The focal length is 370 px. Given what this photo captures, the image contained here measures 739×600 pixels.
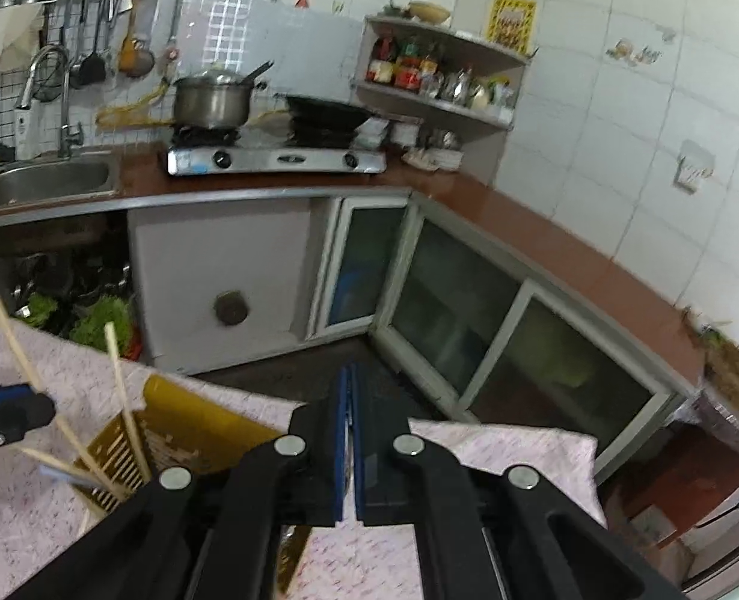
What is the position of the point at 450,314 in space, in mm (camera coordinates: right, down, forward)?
(287, 53, 1289)

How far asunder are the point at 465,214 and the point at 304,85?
880 millimetres

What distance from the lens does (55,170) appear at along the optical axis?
752mm

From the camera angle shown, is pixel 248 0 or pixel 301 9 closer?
pixel 248 0

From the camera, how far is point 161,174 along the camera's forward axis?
86.8 cm

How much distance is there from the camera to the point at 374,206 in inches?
47.24

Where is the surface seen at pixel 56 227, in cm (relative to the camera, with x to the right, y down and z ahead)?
(-80.2, -17.3, 68.7)

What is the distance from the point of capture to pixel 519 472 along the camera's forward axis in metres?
0.071

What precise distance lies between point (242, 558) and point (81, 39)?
1380 millimetres

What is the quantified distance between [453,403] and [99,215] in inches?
50.97

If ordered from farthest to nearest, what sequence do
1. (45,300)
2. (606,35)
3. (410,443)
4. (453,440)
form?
1. (606,35)
2. (45,300)
3. (453,440)
4. (410,443)

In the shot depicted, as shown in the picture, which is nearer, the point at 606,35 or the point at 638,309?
the point at 638,309

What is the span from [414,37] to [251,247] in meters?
1.165

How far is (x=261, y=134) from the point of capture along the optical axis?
3.597ft

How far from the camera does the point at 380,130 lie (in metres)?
1.540

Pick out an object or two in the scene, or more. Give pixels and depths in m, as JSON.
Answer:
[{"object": "sink", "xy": [38, 182], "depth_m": 0.679}, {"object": "holder", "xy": [201, 422], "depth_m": 0.194}]

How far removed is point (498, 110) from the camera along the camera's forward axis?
139.1 centimetres

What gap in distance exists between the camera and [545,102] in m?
1.291
